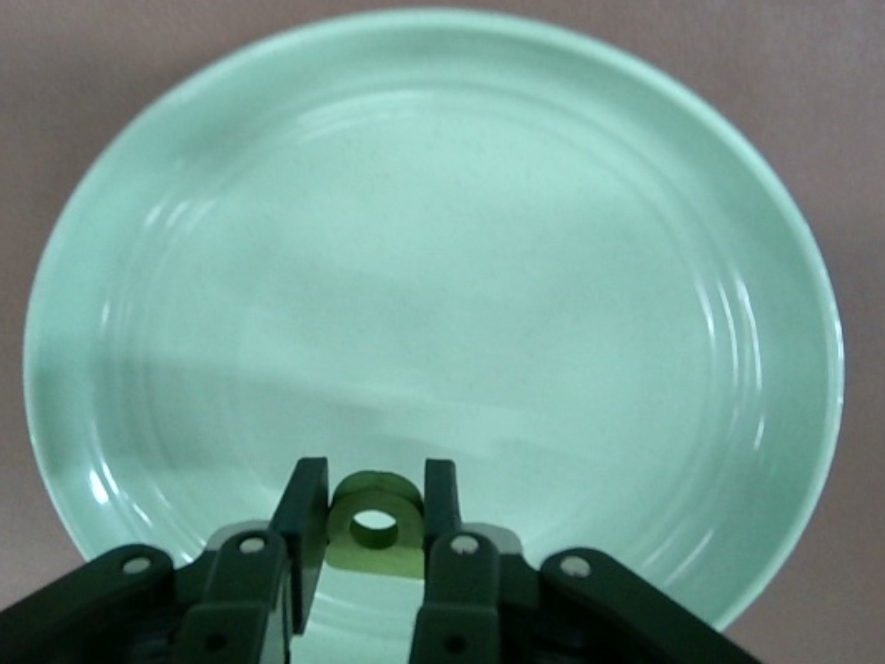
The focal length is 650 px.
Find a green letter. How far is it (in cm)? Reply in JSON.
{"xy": [373, 525], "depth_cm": 16.4}
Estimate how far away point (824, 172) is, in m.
0.160
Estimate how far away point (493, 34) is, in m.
0.127
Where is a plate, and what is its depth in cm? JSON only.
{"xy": [426, 238], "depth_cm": 16.5}
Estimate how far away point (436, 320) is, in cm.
17.2
